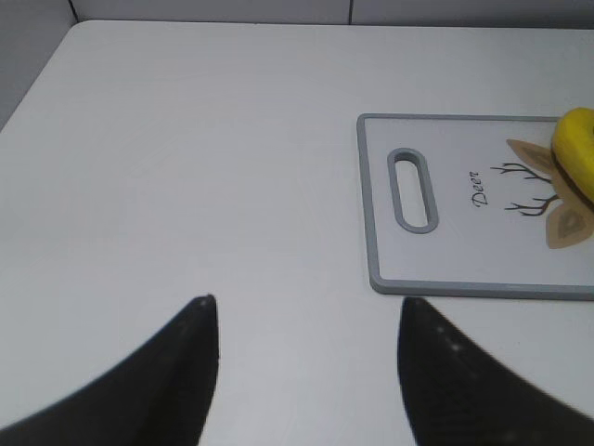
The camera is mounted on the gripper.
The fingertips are 223 mm off the work surface.
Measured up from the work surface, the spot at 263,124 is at 0 mm.
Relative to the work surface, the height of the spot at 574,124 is 37 mm.
